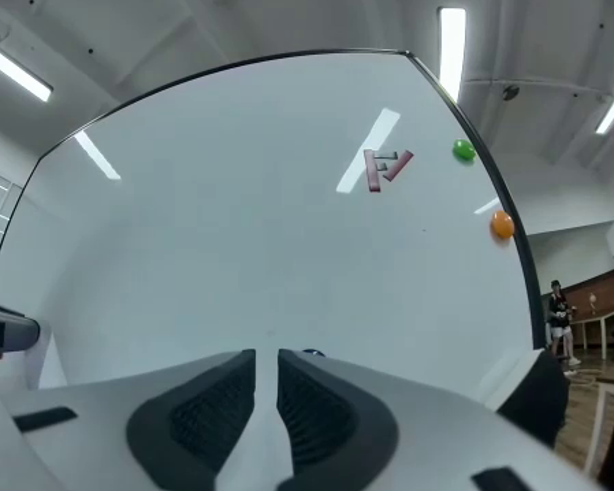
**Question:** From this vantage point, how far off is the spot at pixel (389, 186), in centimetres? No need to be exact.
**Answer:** around 21 cm

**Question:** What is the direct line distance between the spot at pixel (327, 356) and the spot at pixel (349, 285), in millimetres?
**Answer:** around 59 mm

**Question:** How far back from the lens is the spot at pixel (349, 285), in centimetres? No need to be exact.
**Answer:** around 17 cm

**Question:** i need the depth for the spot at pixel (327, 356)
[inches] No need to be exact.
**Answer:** around 6 in

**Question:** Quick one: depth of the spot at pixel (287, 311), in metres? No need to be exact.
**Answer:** around 0.16 m

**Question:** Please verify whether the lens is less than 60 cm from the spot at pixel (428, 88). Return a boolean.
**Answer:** true

